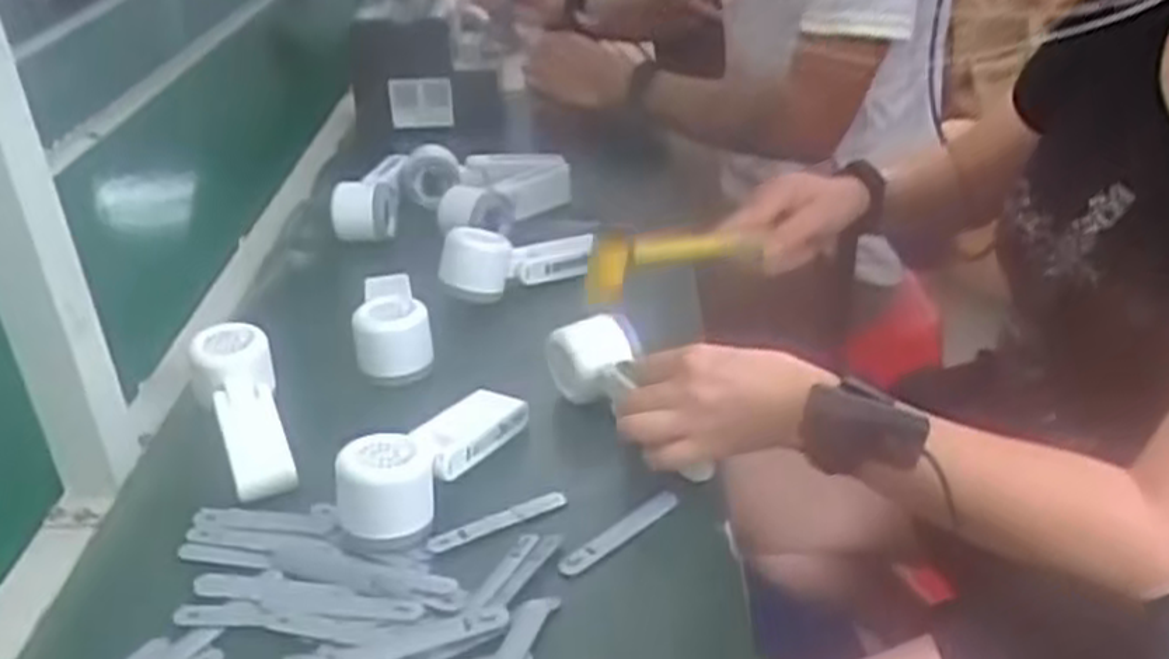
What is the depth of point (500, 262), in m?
0.923
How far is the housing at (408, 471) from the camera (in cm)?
70.6
